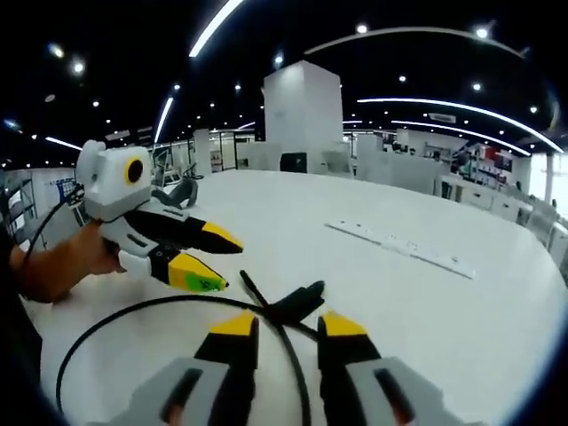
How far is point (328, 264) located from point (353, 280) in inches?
1.80

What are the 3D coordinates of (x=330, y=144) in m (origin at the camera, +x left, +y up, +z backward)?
(-0.615, 1.116, -2.364)

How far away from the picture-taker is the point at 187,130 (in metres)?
5.265

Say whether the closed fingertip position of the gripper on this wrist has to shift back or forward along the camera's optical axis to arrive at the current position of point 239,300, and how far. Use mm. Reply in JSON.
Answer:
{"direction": "forward", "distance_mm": 62}

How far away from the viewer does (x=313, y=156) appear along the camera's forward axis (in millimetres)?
2713

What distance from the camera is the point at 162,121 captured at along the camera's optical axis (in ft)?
12.956

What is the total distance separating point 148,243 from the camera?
132mm

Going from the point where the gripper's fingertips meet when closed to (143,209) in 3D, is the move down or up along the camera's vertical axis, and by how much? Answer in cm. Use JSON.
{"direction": "up", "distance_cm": 7.2}

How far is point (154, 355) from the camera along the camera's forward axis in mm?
107

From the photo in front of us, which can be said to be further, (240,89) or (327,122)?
(240,89)

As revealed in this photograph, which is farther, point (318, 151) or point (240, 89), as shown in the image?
point (240, 89)

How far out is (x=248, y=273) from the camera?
0.236 m

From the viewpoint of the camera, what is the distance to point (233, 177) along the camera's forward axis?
45.27 inches

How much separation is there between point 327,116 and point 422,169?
2464 millimetres

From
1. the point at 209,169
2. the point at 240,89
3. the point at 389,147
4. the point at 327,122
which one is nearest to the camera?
the point at 327,122

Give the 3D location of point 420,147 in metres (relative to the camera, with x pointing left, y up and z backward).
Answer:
(-4.161, 2.390, -4.316)

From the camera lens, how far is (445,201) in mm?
560

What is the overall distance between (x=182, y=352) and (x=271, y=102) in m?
3.443

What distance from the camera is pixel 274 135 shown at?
2.940 m

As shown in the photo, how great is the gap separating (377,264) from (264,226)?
0.231 metres

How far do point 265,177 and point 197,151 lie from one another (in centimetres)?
589.5

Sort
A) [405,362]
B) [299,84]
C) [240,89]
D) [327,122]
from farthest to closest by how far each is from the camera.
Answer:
[240,89] → [327,122] → [299,84] → [405,362]

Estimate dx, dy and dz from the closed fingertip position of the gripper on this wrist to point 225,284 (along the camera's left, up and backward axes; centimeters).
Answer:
(6.3, 0.5, -1.9)

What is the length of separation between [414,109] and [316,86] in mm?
4033

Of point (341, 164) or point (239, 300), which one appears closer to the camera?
point (239, 300)

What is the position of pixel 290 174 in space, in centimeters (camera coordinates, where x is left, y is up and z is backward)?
(-2.8, 31.8, -115.0)

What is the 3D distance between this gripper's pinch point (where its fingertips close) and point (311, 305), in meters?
0.060
